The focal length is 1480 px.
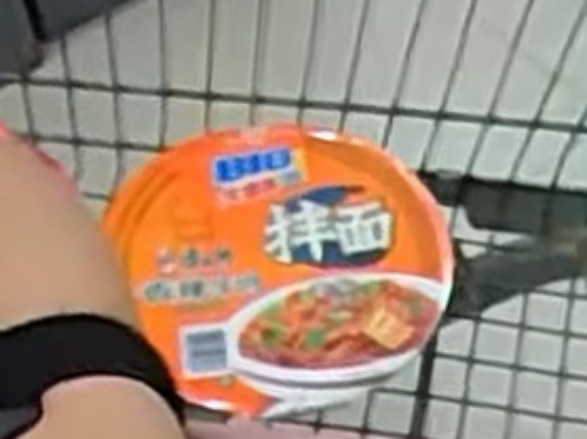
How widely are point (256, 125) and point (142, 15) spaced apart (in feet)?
0.282

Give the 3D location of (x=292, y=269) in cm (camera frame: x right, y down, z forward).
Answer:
(0.0, 2.6, 76.8)

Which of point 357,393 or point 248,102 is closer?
point 357,393

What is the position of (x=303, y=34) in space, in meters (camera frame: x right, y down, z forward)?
(0.005, -0.097, 0.784)

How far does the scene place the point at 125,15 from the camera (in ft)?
2.577

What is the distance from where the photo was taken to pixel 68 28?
79.2 centimetres

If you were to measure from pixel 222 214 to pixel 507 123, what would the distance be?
164mm

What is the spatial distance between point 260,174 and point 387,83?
0.085m

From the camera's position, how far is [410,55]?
0.784m

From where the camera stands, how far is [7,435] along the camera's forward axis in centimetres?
31.1

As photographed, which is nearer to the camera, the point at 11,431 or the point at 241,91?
the point at 11,431

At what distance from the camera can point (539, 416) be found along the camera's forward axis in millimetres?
789

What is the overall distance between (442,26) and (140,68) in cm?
16.6

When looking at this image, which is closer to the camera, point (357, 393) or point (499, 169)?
point (357, 393)

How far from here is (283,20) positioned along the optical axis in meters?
0.778

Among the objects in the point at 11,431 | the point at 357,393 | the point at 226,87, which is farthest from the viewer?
the point at 226,87

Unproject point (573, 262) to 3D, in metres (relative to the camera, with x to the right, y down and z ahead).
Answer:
(0.164, 0.025, 0.858)

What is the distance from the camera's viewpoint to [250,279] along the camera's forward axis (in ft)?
2.510

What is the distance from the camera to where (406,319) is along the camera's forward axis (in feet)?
2.449

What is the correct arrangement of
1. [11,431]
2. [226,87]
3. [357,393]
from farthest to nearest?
1. [226,87]
2. [357,393]
3. [11,431]

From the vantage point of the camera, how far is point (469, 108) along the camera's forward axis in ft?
2.639

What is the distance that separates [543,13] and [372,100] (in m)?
0.110

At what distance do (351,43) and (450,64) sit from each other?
0.054m
